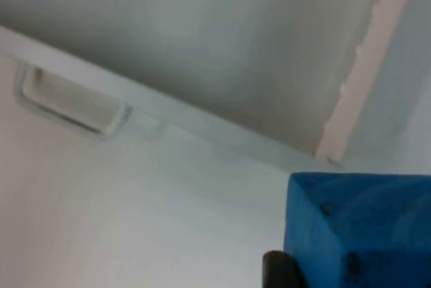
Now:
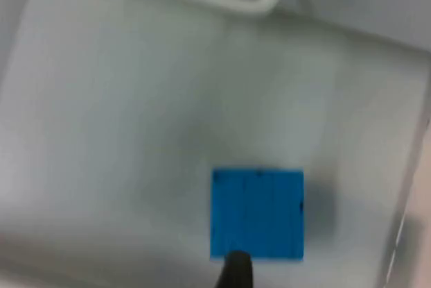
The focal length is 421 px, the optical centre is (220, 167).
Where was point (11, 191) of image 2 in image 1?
out of view
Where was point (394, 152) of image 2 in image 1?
out of view
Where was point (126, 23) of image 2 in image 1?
out of view
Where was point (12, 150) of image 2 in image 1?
out of view
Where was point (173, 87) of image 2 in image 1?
out of view
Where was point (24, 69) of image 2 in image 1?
out of view
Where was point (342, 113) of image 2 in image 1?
out of view
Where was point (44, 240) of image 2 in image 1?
[15, 13]
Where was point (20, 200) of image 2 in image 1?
out of view
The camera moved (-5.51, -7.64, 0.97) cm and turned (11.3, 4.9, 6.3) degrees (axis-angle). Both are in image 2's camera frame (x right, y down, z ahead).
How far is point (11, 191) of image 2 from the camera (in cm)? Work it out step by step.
In image 1: out of view, so can't triangulate
Depth by eye ≈ 27.8 cm
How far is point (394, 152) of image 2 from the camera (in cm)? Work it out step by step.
In image 1: out of view, so can't triangulate
Depth by eye ≈ 29.4 cm
